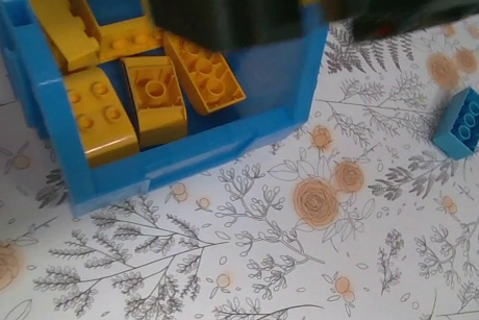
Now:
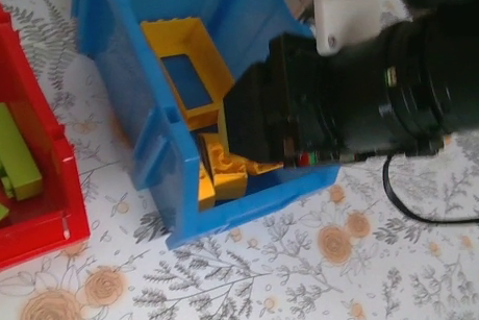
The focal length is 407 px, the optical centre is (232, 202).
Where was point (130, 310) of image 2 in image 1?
[29, 295]
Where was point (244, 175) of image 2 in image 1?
[181, 110]
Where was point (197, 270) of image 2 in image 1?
[124, 241]
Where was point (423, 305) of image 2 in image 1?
[431, 276]
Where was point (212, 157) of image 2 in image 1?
[137, 89]
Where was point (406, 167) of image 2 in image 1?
[416, 101]
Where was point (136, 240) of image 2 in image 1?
[40, 204]
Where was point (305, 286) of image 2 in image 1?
[274, 256]
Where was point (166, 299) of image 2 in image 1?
[79, 280]
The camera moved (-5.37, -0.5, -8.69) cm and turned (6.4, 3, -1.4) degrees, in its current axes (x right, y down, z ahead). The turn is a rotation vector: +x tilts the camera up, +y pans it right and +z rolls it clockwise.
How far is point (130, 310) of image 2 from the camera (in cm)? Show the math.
In image 1: (29, 295)
Lens distortion: small
With the camera's turn undone = (29, 295) rotated by (-6.4, -3, 1.4) degrees = (-9, 342)
Parallax in x = -9 - 130 = -139 px
Pixels from centre = -9 - 232 = -241 px
Depth = (focal length * move right - pixels from centre * move ahead) / parallax = (407 * (-5.37) - (-241) * (-8.69)) / (-139) = (-2185.59 - 2094.29) / (-139) = -4279.88 / (-139) = 30.8 cm
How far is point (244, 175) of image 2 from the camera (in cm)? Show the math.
In image 1: (181, 110)
Lens distortion: small
With the camera's turn undone = (181, 110) rotated by (-6.4, -3, 1.4) degrees = (162, 155)
Parallax in x = 162 - 244 = -82 px
Pixels from centre = 162 - 232 = -70 px
Depth = (focal length * move right - pixels from centre * move ahead) / parallax = (407 * (-5.37) - (-70) * (-8.69)) / (-82) = (-2185.59 - 608.3) / (-82) = -2793.89 / (-82) = 34.1 cm
